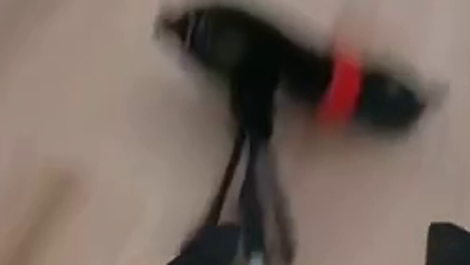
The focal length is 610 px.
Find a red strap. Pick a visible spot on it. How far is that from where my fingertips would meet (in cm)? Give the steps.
Where the fingertips would meet: at (341, 254), depth ~ 11.0 cm
Red strap: at (341, 98), depth ~ 23.9 cm
Forward = object depth - fingertip depth = 23.9 - 11.0 = 12.9 cm
Right of the fingertips ~ 1.2 cm
Down from the fingertips ~ -3.8 cm
Distance = sqrt(forward**2 + right**2 + down**2) = sqrt(12.9**2 + 1.2**2 + (-3.8)**2) = 13.5 cm
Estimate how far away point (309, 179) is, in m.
0.254
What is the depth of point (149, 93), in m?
0.245
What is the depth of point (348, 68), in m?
0.240
